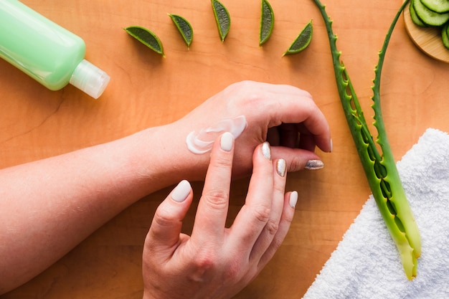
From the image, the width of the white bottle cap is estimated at 2.1 centimeters.
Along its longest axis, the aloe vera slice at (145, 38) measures 3.7 centimeters.
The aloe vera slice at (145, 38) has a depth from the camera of 52.3 centimeters.
